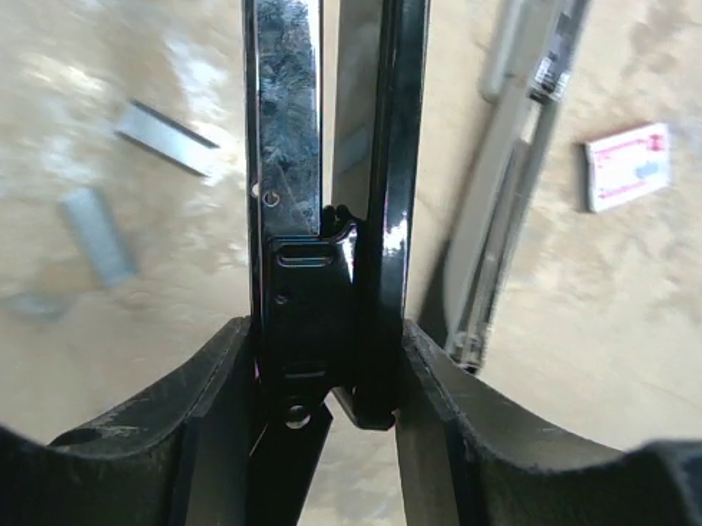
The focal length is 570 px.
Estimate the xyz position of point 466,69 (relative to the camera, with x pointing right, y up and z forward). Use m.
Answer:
(0.055, 0.093, 0.272)

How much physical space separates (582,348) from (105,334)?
0.902ft

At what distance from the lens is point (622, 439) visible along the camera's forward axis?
15.25 inches

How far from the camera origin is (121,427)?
0.08 meters

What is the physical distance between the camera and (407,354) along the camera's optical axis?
0.378 ft

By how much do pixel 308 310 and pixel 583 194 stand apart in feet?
0.82

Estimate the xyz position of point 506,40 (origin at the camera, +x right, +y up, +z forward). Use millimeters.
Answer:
(75, 107, 274)

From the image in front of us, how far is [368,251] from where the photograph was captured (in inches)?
4.95

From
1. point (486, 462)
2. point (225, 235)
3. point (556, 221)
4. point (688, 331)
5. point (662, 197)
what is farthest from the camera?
point (688, 331)

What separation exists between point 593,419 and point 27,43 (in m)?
0.37

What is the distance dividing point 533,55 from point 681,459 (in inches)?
10.20

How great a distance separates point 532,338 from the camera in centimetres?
32.5

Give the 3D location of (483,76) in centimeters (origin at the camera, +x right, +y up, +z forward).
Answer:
(6.4, 9.1, 27.6)

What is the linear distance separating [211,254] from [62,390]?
74 mm

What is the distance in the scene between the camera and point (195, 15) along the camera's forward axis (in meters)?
0.20

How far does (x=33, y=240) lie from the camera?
189 mm

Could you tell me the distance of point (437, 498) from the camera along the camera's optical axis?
80 millimetres

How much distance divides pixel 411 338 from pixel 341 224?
3.0 centimetres

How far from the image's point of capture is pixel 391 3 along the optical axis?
0.371 ft

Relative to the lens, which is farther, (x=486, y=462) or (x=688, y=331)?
(x=688, y=331)

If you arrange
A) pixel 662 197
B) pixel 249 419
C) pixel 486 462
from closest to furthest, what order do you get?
pixel 486 462 → pixel 249 419 → pixel 662 197

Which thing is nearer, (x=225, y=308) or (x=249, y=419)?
(x=249, y=419)
